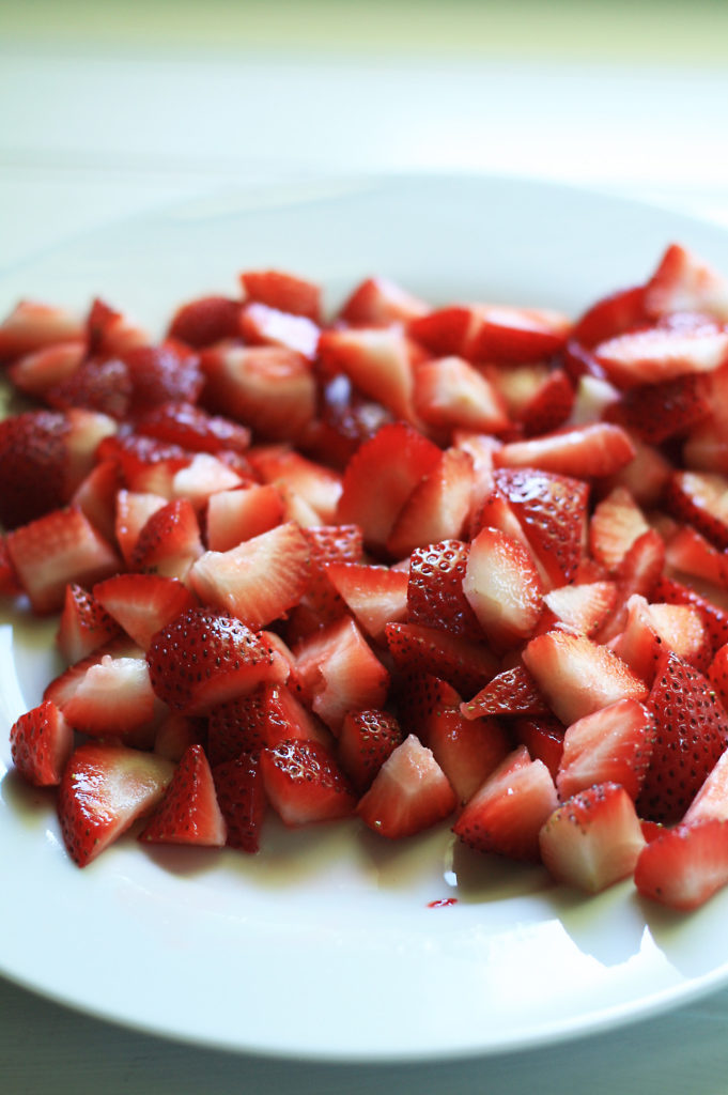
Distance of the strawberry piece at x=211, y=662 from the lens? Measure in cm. 32.4
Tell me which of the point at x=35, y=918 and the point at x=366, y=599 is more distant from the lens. point at x=366, y=599
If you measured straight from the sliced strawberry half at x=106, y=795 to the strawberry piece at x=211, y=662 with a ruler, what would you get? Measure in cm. 3.2
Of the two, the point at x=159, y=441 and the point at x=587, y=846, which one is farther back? point at x=159, y=441
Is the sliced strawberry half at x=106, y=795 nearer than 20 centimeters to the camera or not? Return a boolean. false
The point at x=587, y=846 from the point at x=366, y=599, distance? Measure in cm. 7.4
